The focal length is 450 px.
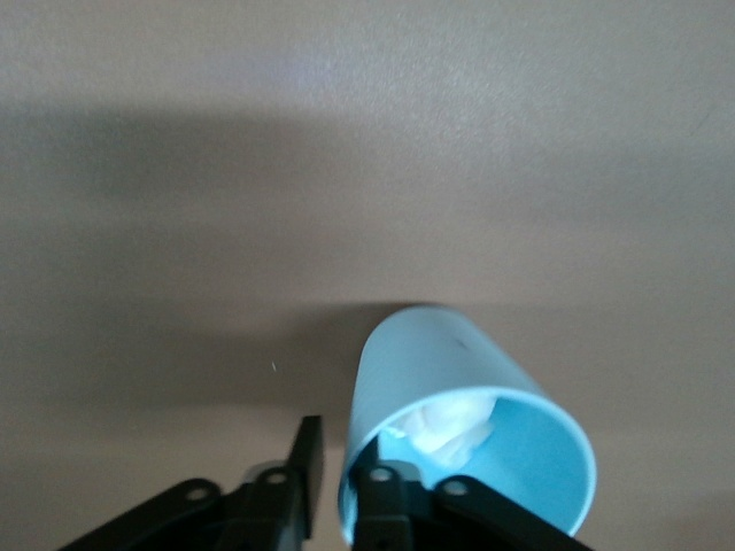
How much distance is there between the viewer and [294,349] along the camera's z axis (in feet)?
0.63

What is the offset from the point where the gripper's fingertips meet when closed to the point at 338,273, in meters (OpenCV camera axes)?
(-0.002, -0.061, 0.019)

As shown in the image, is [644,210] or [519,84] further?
[644,210]

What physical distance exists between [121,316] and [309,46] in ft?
0.42

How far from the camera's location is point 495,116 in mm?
169

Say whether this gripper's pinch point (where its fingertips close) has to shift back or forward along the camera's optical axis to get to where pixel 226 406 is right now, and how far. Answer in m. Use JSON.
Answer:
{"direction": "forward", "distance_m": 0.034}

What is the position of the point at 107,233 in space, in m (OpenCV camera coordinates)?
(-0.100, -0.017, 0.168)

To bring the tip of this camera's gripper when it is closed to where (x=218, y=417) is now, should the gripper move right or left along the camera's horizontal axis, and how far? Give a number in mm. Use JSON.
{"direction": "left", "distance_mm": 57}

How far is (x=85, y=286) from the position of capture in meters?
0.17

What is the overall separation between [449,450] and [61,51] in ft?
0.65

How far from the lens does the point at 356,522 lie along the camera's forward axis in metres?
0.09

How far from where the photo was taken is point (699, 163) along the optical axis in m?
0.18

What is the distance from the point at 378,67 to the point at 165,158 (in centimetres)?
8.4

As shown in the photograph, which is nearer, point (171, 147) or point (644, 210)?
point (171, 147)

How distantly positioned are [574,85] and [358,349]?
5.37 inches

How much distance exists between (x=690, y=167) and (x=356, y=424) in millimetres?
173

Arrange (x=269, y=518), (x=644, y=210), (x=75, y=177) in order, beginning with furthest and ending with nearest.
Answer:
(x=644, y=210)
(x=75, y=177)
(x=269, y=518)

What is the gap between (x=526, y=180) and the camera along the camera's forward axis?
0.18m

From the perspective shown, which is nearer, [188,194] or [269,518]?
[269,518]

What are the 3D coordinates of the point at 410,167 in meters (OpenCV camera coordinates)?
(0.016, -0.043, 0.172)

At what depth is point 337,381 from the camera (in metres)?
0.20

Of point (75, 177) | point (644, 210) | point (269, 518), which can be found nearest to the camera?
point (269, 518)

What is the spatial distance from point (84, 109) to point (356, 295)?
0.392ft

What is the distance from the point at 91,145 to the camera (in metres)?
0.16

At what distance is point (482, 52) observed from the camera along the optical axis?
16.1cm

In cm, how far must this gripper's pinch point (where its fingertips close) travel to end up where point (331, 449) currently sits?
5.3

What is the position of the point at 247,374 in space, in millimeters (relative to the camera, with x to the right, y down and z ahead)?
(-54, 43, 194)
